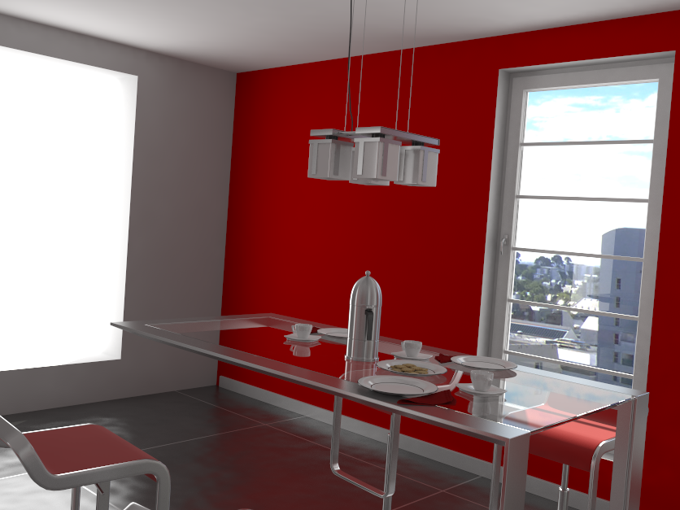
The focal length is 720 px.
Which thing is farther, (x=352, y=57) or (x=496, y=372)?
(x=352, y=57)

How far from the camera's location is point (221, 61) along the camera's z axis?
5529 mm

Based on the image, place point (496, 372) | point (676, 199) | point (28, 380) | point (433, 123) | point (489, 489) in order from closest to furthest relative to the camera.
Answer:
1. point (496, 372)
2. point (676, 199)
3. point (489, 489)
4. point (433, 123)
5. point (28, 380)

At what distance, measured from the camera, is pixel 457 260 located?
14.5 feet

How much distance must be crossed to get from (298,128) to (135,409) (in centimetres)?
236

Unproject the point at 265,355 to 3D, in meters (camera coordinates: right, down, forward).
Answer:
(-0.24, 0.32, 2.29)

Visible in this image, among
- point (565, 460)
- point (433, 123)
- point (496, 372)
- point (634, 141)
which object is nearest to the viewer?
point (496, 372)

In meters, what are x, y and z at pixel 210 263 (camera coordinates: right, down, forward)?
(-1.06, 0.07, 5.92)

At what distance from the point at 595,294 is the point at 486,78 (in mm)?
1418

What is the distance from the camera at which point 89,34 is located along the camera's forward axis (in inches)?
195

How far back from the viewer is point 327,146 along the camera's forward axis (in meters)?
2.29

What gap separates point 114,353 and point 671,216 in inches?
156

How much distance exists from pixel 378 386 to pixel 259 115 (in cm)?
413

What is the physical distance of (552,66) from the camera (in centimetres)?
406

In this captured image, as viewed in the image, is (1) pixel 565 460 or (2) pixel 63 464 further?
(1) pixel 565 460

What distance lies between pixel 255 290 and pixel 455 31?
259 cm

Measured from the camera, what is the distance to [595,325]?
12.9ft

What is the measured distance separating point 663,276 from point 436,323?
1415 millimetres

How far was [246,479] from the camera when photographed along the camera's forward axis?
3952 millimetres

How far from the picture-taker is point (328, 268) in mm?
5182

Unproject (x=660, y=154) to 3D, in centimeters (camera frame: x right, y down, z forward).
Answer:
(165, -52, 370)

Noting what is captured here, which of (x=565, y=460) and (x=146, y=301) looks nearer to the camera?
(x=565, y=460)

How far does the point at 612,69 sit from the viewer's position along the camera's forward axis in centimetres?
388
